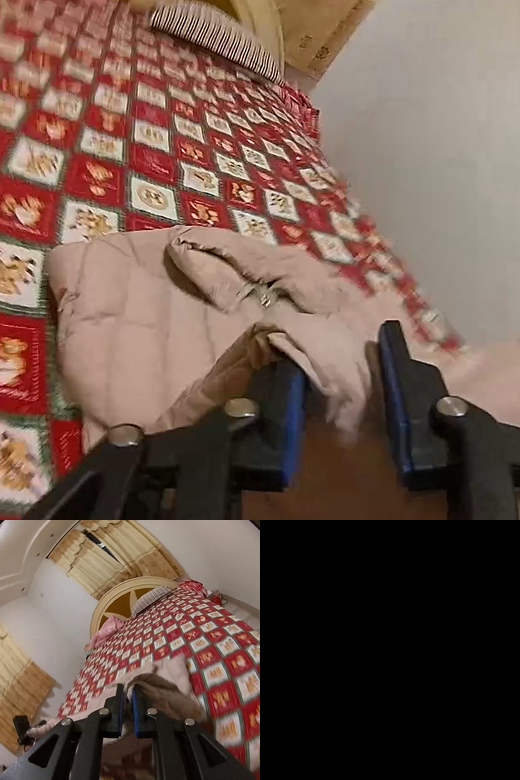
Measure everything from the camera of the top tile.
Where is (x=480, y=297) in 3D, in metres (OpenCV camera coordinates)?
(0.916, 0.174, 1.428)

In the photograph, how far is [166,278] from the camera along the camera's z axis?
1.264ft

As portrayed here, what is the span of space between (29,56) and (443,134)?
1.735m

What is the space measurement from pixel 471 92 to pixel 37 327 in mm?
1910

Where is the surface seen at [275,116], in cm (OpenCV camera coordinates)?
(4.2, -48.7, 125.4)

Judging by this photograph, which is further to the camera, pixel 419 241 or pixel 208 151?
pixel 419 241

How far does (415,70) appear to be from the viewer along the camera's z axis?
5.922 ft

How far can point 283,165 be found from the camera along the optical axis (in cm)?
94.1

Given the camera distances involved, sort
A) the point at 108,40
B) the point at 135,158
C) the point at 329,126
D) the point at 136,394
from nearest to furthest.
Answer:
the point at 136,394
the point at 135,158
the point at 108,40
the point at 329,126

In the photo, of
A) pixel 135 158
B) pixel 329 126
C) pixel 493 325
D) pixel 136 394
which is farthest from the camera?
pixel 329 126

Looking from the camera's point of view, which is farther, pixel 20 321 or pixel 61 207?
pixel 61 207

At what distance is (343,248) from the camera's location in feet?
2.518

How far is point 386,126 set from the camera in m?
1.948

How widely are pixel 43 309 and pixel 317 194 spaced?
731 mm

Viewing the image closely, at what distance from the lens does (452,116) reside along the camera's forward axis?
1605 mm

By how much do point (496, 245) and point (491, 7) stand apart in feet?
4.104

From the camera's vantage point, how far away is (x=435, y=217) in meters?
1.659

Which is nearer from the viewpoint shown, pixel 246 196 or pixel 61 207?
pixel 61 207

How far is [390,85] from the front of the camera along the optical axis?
194.2cm

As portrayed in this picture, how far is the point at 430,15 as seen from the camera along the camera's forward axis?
170.4 cm

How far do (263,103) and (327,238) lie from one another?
749 millimetres

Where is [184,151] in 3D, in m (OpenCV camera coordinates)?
(-0.145, -0.196, 0.688)

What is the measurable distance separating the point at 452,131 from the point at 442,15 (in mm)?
752
